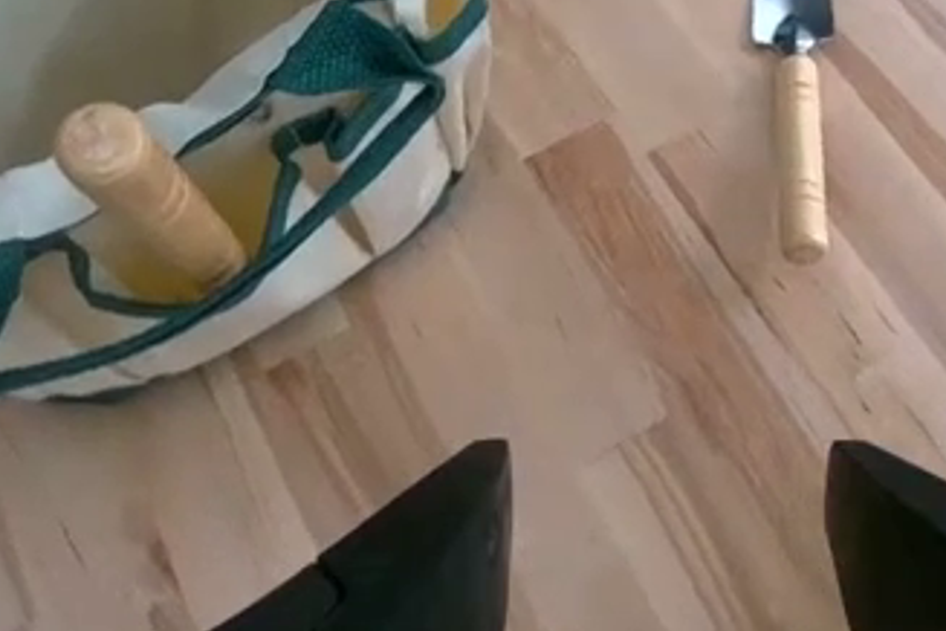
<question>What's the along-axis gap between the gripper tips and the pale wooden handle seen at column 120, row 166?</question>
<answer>Still 0.070 m.</answer>
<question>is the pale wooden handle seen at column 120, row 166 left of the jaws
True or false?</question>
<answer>True.</answer>
